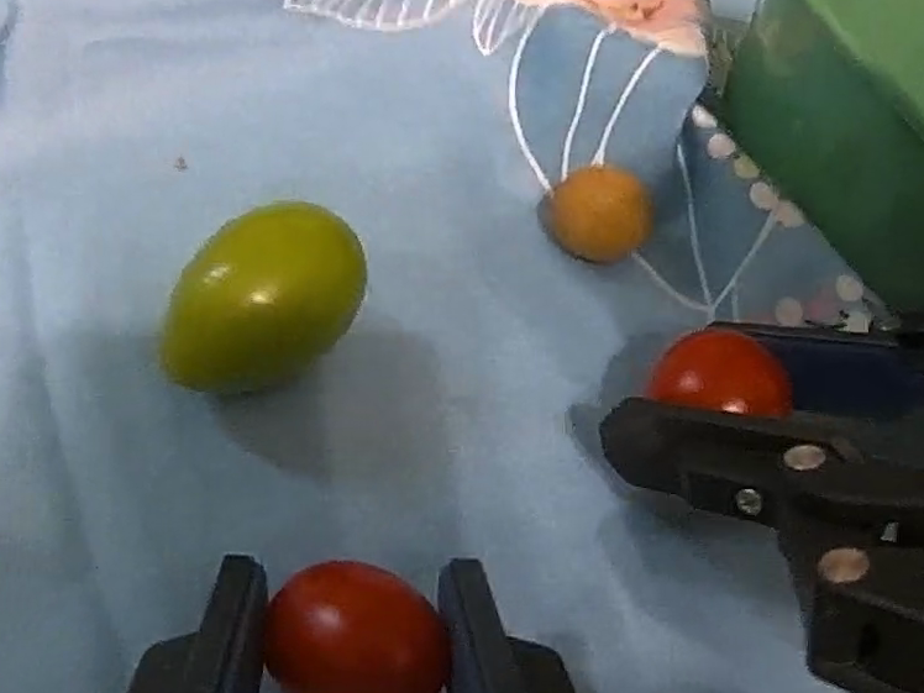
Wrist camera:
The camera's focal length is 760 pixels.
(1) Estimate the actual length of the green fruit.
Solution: 4.5 centimetres
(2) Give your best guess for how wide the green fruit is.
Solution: 3.0 centimetres
